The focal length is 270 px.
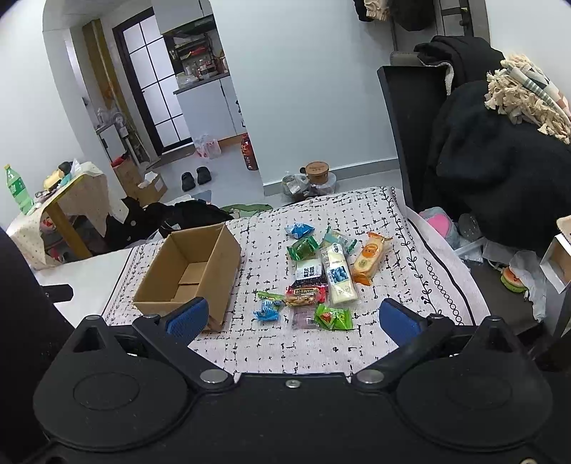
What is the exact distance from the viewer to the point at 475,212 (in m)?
0.401

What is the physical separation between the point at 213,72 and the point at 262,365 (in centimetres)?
280.8

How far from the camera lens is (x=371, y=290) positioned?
0.440m

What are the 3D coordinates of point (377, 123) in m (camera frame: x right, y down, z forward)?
(0.513, -0.690, 1.483)

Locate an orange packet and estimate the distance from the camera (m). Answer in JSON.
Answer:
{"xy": [369, 259], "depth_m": 0.464}

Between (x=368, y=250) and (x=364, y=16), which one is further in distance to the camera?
(x=364, y=16)

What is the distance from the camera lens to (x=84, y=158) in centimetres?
139.0

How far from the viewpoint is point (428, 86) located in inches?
18.89

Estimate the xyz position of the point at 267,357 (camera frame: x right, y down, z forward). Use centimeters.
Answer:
(-4.3, 19.5, 39.4)

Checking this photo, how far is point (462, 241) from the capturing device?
1.565ft

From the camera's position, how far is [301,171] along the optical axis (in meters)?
1.659

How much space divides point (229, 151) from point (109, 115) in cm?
174.0

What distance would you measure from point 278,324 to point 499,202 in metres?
0.441

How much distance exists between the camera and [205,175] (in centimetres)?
210.2

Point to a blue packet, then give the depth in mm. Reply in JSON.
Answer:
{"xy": [300, 230], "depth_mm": 590}

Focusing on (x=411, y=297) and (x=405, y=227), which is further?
(x=405, y=227)

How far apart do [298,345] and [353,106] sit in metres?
1.430

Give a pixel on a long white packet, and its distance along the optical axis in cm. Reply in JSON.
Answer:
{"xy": [339, 277], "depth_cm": 44.9}

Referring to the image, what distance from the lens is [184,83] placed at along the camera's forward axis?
230.5 cm

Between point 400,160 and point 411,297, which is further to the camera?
point 400,160
